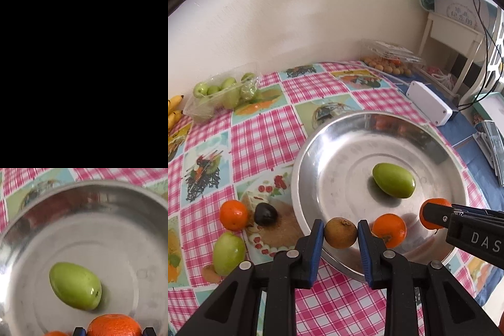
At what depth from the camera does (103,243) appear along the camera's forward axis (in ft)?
0.651

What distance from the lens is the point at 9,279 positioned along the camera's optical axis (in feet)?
0.706

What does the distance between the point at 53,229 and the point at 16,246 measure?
0.163ft

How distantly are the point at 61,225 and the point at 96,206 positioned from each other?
0.156ft

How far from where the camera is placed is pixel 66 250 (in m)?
0.210

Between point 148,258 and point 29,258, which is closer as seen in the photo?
point 148,258

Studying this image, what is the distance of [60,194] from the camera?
21.0 cm

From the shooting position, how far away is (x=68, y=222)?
221 millimetres

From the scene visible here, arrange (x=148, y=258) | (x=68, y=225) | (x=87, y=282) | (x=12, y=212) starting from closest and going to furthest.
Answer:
1. (x=87, y=282)
2. (x=148, y=258)
3. (x=68, y=225)
4. (x=12, y=212)

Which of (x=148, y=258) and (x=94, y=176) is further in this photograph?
(x=94, y=176)

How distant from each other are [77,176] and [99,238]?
116 millimetres

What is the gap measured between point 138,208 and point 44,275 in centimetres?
12.4

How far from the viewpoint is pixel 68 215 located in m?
0.221

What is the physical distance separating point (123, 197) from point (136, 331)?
0.135 metres

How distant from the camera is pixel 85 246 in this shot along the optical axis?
0.205 metres

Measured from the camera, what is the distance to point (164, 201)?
0.519 feet

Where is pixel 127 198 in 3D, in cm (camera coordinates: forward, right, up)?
(18.5, 4.3, 5.7)

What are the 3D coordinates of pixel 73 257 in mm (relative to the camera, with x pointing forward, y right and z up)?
(204, -11, -6)

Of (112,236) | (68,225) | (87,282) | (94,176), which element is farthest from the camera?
(94,176)

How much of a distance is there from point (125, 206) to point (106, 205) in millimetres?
22

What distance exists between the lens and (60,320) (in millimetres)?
180

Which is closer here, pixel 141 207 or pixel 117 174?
pixel 141 207

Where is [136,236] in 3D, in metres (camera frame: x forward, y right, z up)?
(0.187, 0.053, 0.017)
